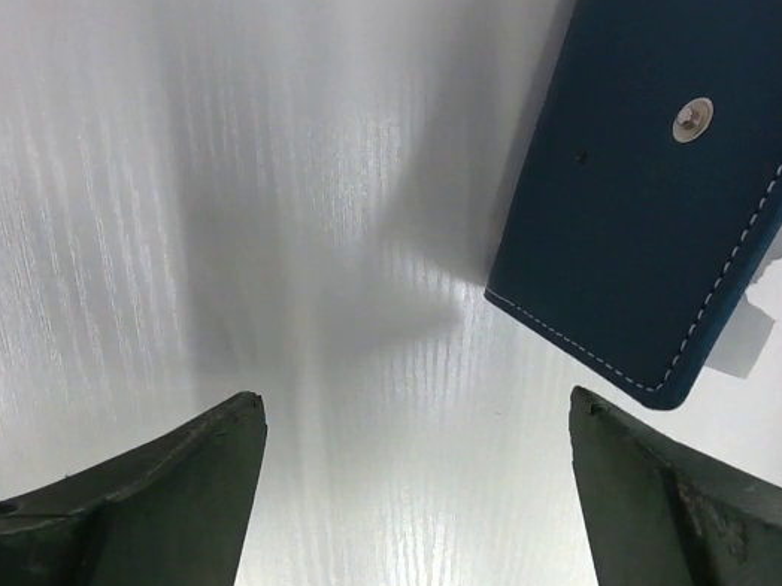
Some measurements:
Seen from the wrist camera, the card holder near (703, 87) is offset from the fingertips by fifty-seven millimetres to the right.
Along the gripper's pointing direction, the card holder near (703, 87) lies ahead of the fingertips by thirty millimetres.
